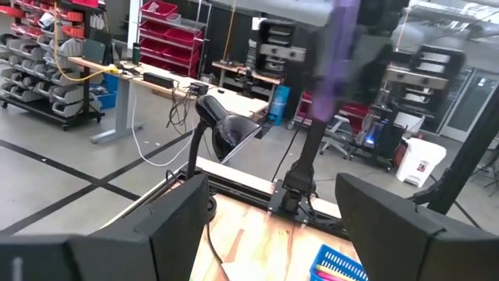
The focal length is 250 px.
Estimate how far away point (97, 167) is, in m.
2.187
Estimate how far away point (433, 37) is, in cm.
413.3
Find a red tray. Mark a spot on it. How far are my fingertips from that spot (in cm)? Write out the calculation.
Where the fingertips would meet: pixel (274, 187), depth ≈ 11.0 cm
Red tray: pixel (177, 35), depth ≈ 454.4 cm
Forward = object depth - fingertip depth = 454.4 - 11.0 = 443.4 cm
Right of the fingertips ≈ -135.2 cm
Down from the fingertips ≈ -195.7 cm
Straight-line distance = √(forward² + right² + down²) = √(443.4² + (-135.2)² + (-195.7)²) = 503.2 cm
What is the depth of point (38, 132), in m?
2.453
